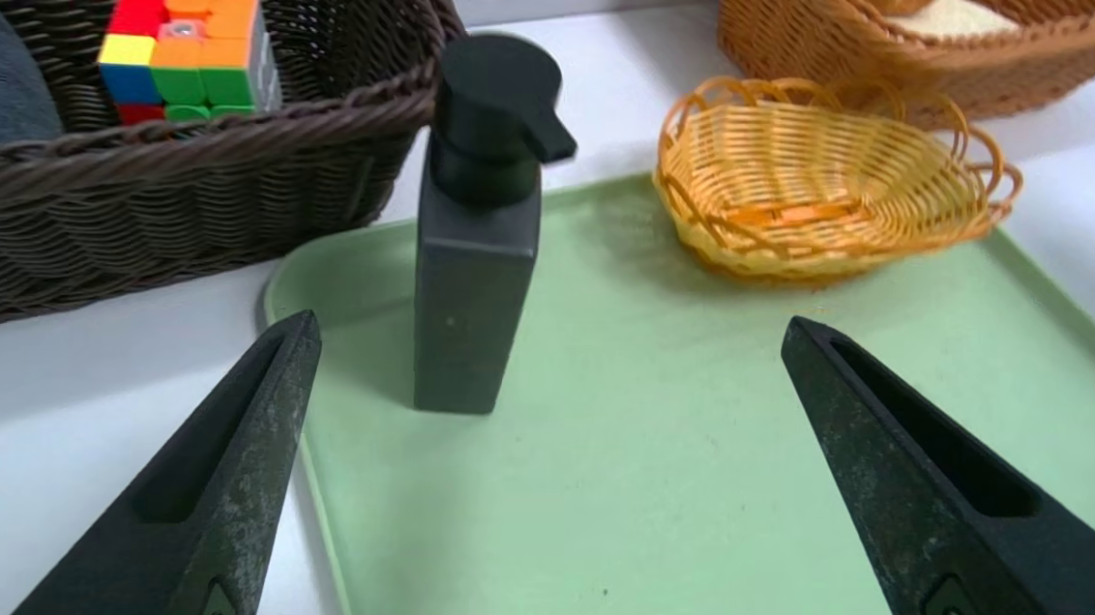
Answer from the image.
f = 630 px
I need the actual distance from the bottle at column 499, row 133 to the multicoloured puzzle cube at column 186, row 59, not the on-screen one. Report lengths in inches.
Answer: I'd say 6.6 in.
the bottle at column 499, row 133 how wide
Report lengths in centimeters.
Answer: Something like 3.3 cm.
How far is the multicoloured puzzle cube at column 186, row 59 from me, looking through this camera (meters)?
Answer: The multicoloured puzzle cube at column 186, row 59 sits about 0.245 m away.
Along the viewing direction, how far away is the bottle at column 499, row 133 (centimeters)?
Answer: Maybe 15.2 cm.
